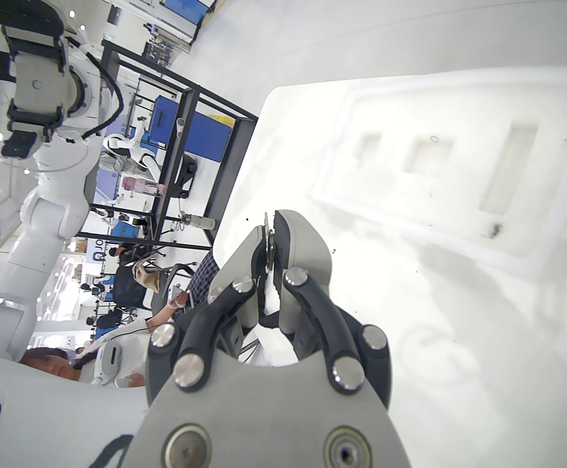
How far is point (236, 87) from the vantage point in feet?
8.202

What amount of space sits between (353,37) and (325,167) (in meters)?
1.399

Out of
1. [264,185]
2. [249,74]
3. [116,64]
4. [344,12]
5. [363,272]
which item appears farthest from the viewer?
[249,74]

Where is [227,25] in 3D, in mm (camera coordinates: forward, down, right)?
(3352, -3356, -816)

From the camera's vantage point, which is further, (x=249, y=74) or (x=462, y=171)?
(x=249, y=74)

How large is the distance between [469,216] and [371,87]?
0.794 feet

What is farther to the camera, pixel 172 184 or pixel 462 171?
pixel 172 184

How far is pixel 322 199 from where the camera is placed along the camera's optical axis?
37.2cm

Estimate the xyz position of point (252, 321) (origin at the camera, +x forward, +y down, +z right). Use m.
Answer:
(0.092, 0.042, -0.011)

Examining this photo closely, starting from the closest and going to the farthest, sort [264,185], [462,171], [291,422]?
[291,422] < [462,171] < [264,185]

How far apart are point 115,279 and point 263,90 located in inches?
99.79

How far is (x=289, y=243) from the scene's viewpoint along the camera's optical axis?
99 mm

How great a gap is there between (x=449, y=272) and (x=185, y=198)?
4.484 meters

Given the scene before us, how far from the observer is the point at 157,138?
1912 mm

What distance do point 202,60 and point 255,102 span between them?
3.128 m

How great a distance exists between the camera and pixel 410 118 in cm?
27.8

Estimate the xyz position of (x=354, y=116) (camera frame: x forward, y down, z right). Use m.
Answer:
(0.347, -0.184, 0.132)

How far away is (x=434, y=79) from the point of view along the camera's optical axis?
254 millimetres

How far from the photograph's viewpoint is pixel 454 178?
0.232m

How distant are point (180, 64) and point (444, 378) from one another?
693.4 centimetres

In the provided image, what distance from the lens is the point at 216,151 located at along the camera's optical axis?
2277 millimetres

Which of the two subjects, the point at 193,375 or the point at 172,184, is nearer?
the point at 193,375

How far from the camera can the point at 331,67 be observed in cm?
132.4
